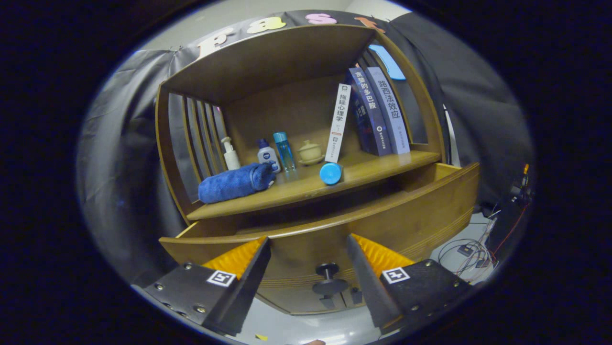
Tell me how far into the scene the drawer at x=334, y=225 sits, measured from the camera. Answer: 14.3 centimetres
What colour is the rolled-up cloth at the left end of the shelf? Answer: The rolled-up cloth is blue.
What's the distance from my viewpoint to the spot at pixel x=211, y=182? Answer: 30.0 centimetres
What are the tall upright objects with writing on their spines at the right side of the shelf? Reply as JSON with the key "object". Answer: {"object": "books"}
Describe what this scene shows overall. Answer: A wooden cabinet with an open shelf holds a few bottles, a small lidded pot, some books and a rolled-up cloth, and a drawer below the shelf is pulled open. Two gripper fingers with black and orange parts and printed markers reach in from the bottom of the view. Dark curtains hang behind and beside the cabinet.
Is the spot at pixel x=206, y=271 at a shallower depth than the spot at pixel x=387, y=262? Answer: Yes
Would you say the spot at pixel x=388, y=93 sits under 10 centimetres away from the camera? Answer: No
